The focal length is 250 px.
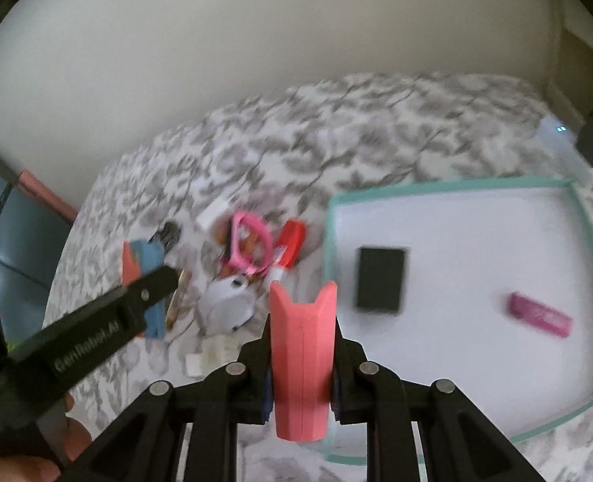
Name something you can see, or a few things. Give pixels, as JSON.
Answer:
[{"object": "teal tray", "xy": [589, 228]}]

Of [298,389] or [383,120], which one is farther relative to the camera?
[383,120]

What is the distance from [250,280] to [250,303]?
2.5 cm

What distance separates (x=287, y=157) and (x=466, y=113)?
270 mm

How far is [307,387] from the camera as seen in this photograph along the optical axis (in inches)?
2.98

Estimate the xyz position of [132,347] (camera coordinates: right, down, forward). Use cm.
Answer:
(-23.6, 14.9, 28.2)

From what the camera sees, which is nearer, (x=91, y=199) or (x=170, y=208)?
(x=170, y=208)

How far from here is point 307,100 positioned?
38.8cm

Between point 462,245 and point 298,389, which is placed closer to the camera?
point 298,389

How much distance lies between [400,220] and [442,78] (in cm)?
31.5

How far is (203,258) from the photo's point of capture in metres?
0.30

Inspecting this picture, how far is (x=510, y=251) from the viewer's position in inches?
6.89

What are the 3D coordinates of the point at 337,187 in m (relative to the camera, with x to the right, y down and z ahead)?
(0.046, -0.060, 0.279)

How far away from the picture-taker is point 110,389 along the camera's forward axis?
0.27m

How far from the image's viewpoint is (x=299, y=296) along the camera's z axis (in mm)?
236

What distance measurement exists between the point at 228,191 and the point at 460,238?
11.58 inches

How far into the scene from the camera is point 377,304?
0.594 ft

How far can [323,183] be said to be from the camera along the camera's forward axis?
289 millimetres
